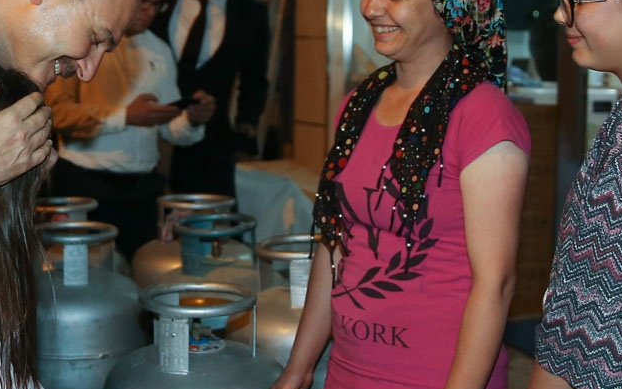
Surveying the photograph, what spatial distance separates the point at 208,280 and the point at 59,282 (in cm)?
44

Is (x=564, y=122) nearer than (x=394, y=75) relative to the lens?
No

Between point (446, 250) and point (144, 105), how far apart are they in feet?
8.38

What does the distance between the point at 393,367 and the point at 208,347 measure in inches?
24.6

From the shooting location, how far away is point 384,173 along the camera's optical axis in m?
2.14

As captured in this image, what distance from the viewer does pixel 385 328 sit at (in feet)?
7.02

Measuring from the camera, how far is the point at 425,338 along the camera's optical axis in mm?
2106

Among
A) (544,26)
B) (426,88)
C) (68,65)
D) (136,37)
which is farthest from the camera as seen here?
(544,26)

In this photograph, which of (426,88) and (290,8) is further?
(290,8)

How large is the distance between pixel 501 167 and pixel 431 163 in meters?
0.13

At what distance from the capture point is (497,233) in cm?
202

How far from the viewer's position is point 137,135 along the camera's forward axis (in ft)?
14.9

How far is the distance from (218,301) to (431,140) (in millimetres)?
759

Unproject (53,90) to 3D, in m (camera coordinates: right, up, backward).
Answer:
(-1.12, 0.45, -4.57)

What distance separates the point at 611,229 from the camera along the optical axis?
1718mm

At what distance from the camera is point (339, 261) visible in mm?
2313

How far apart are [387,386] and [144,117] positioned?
253cm

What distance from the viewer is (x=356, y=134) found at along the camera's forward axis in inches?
90.3

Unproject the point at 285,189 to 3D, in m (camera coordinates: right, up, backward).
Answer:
(-0.12, 0.02, -5.04)

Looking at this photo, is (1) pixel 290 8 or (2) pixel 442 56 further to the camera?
(1) pixel 290 8

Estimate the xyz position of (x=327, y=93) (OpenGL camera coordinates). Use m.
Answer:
(0.09, 0.58, -6.10)

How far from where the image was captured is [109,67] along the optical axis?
4.69m

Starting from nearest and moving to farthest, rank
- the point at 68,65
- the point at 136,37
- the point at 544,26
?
the point at 68,65 < the point at 136,37 < the point at 544,26
